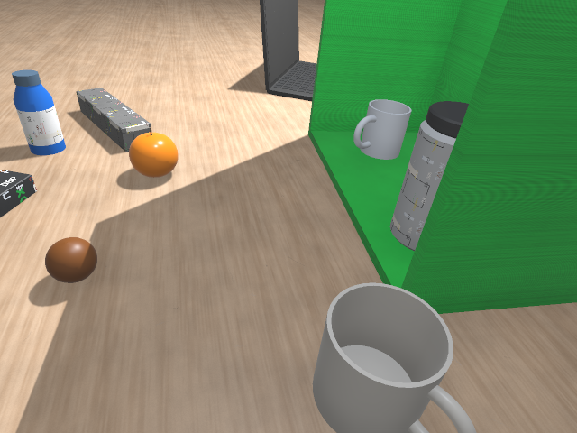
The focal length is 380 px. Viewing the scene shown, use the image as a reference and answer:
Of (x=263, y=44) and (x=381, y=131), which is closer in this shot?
(x=381, y=131)

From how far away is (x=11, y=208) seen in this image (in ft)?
1.442

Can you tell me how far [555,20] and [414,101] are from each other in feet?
1.560

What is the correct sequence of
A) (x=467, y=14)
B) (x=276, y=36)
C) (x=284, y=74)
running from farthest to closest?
(x=284, y=74) → (x=276, y=36) → (x=467, y=14)

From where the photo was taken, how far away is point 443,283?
0.340 metres

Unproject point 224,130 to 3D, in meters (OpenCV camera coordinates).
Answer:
(-0.114, -0.155, 0.677)

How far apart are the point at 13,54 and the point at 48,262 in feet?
2.913

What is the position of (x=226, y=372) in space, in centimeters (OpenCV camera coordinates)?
(-4.9, 12.3, 29.9)

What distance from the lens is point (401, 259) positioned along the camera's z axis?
409 millimetres

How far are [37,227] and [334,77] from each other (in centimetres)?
47.9

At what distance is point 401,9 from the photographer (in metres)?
0.581

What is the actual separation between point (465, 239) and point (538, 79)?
0.129m

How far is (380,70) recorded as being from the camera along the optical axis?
0.632 meters

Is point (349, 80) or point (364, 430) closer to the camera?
point (364, 430)

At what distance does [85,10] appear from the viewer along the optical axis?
1.512 m

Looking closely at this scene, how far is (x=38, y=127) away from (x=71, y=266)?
298mm

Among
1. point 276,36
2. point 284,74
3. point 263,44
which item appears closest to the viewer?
point 263,44

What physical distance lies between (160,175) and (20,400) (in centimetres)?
30.8

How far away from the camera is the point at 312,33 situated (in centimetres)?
152.3

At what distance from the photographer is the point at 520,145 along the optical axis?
0.865 feet

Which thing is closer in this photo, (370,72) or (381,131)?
(381,131)

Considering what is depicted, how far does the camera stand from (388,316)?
29.8 cm

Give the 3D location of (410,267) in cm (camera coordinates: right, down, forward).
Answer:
(10.9, 4.5, 33.6)
